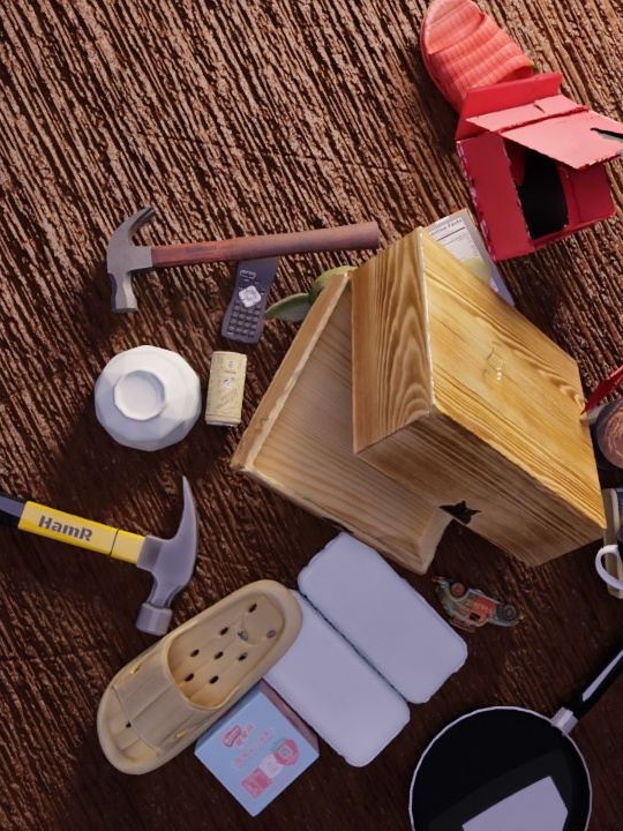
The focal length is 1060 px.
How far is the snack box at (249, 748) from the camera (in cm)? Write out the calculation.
Edges: (221, 783), (295, 713)
Actual size ≈ 10.9 cm
Apparent size = √((295 - 221)² + (783 - 713)²) = 102 px
Depth = focal length · actual size / apparent size = 1060 · 10.9 / 102 = 113.3 cm
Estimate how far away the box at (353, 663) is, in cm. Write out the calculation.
Edges: (301, 570), (430, 699)
Actual size ≈ 20.3 cm
Apparent size = √((430 - 301)² + (699 - 570)²) = 182 px
Depth = focal length · actual size / apparent size = 1060 · 20.3 / 182 = 118.2 cm
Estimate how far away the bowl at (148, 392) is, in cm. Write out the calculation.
Edges: (94, 398), (201, 398)
Actual size ≈ 11.7 cm
Apparent size = 201 - 94 = 107 px
Depth = focal length · actual size / apparent size = 1060 · 11.7 / 107 = 115.9 cm
